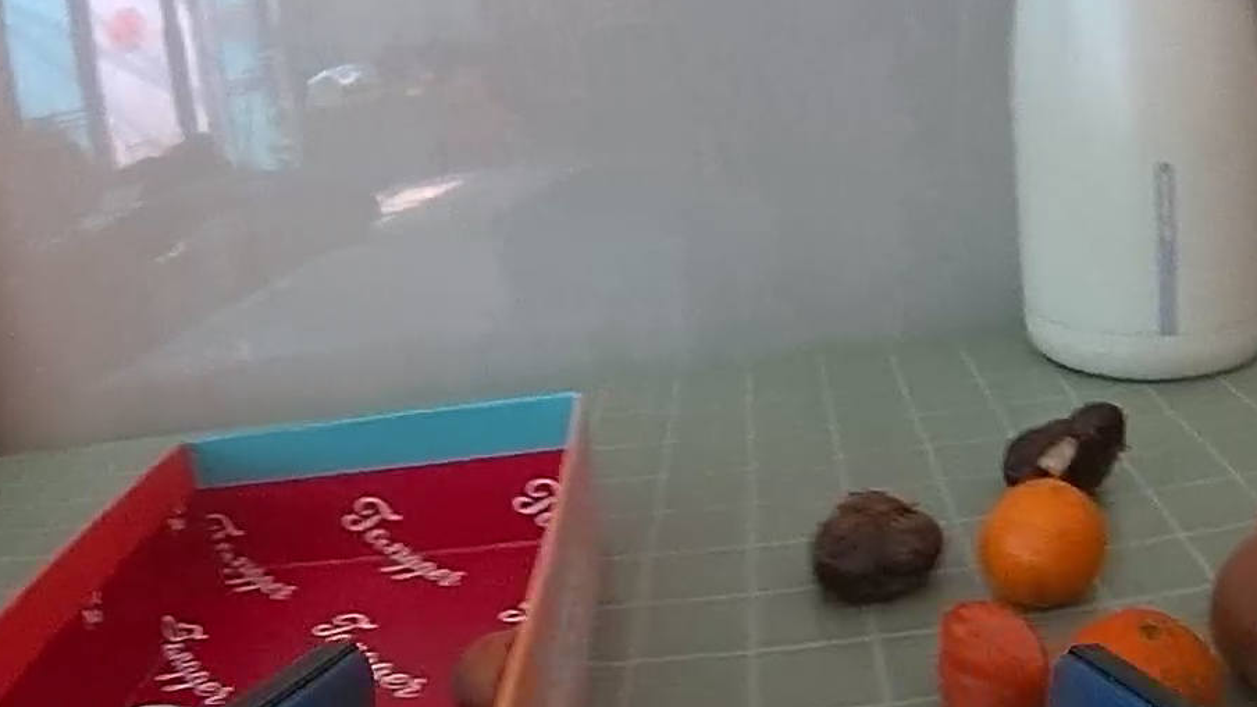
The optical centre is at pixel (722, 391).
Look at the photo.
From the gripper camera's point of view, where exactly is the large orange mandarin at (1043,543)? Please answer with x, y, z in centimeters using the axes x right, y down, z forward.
[9.2, 3.9, 27.8]
